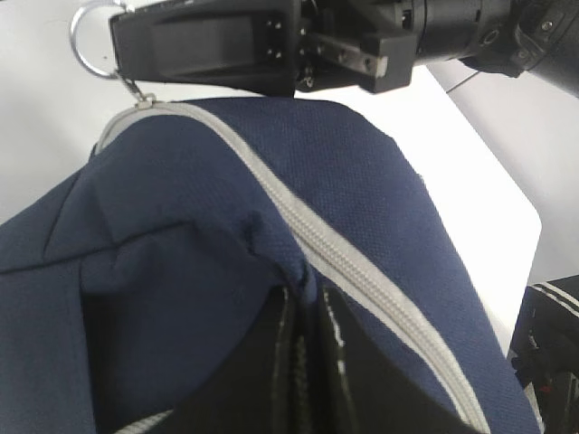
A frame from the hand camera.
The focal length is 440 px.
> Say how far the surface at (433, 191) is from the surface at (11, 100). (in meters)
I'd say 0.470 m.
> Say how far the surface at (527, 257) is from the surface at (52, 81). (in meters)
I'd say 0.640 m.
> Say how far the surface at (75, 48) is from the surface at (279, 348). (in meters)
I'd say 0.368 m.
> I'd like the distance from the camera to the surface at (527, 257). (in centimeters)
Maybe 65.7 cm.
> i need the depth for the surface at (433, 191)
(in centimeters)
Estimated at 58.2 cm.
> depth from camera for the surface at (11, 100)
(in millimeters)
It's 327 mm away.
